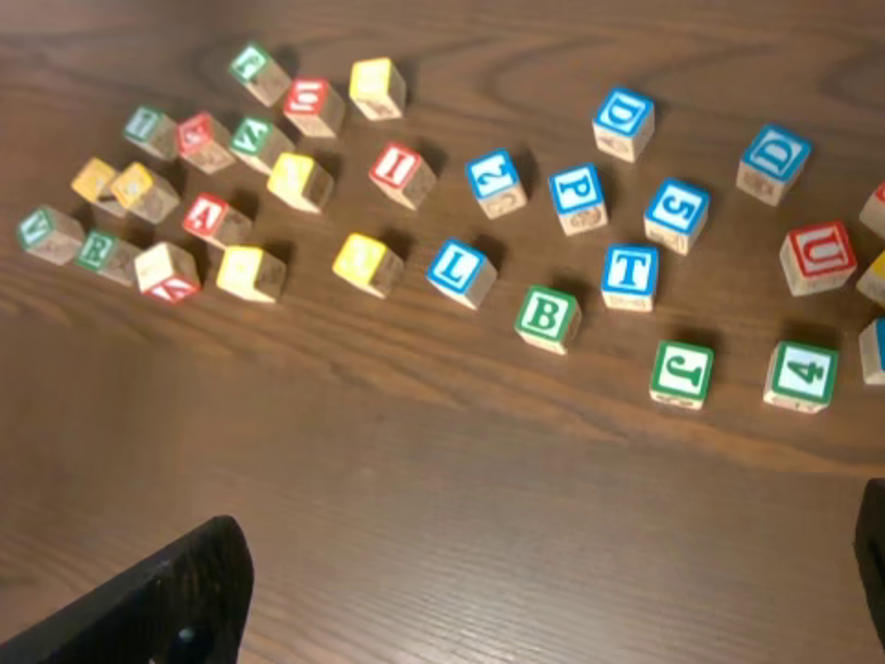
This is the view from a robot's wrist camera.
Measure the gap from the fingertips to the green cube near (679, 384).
~0.249 m
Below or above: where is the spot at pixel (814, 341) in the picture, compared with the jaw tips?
above
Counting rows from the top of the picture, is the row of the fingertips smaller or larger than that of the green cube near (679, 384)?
larger
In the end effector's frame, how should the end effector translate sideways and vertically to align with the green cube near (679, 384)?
right: 0.080 m, down: 0.094 m
